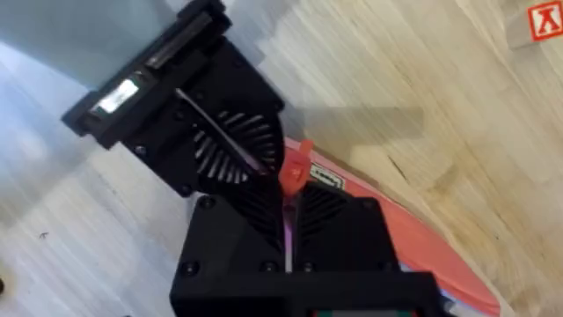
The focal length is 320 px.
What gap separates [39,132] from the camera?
30.8 centimetres

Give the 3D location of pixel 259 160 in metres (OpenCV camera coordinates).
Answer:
(-0.017, 0.004, 0.212)

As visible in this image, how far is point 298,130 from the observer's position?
1.019 feet

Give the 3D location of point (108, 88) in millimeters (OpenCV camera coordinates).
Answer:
(-89, -33, 162)

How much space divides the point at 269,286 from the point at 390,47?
0.863 feet

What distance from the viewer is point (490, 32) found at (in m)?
0.304

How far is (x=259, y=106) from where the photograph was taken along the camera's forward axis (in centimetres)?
19.6

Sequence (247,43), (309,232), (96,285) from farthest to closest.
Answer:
1. (96,285)
2. (247,43)
3. (309,232)

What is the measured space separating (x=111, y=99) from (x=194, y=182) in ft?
0.217

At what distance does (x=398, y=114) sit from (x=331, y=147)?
0.072 m

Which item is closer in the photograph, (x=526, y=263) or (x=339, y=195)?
(x=339, y=195)

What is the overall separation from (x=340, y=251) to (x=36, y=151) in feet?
1.044

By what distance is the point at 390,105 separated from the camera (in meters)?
0.309

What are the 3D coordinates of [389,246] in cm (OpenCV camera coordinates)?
(4.4, 3.9, 13.5)

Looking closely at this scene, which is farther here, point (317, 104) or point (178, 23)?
point (317, 104)

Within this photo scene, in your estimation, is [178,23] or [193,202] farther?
[193,202]

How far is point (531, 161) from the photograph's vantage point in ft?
1.036

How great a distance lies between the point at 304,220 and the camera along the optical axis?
16.2cm

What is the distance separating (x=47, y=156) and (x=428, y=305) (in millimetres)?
347

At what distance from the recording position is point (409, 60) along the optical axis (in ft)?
1.002

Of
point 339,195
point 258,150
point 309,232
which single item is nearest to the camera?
point 309,232

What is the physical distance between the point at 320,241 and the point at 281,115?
18.3 cm

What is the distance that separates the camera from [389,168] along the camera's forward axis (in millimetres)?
315
